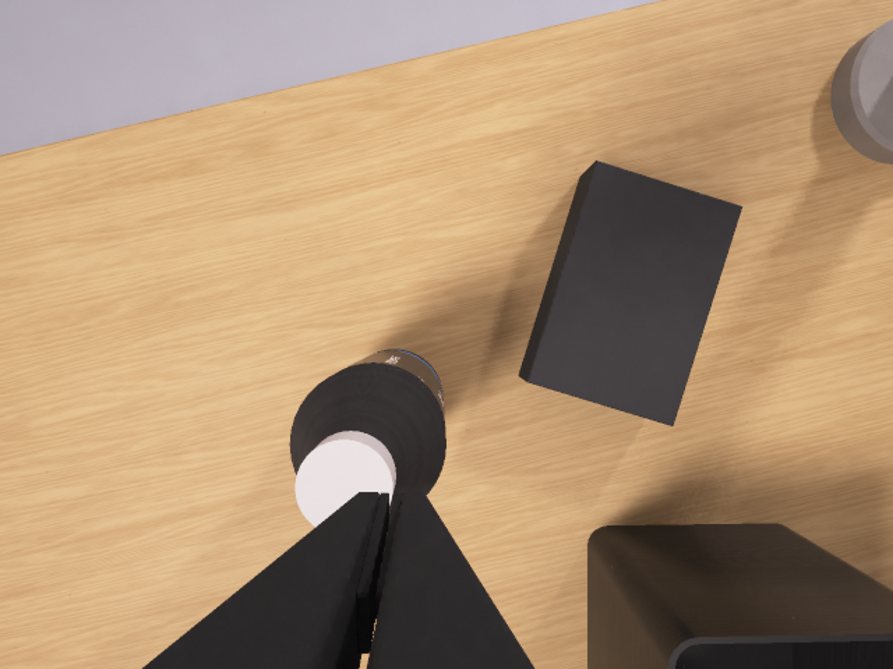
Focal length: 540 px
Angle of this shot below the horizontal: 88°
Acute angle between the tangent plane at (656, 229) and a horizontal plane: 0°
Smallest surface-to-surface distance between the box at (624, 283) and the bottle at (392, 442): 5.1 cm
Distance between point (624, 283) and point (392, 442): 19.1 cm
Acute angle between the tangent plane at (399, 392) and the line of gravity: 27°
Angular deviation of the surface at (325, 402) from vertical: 27°
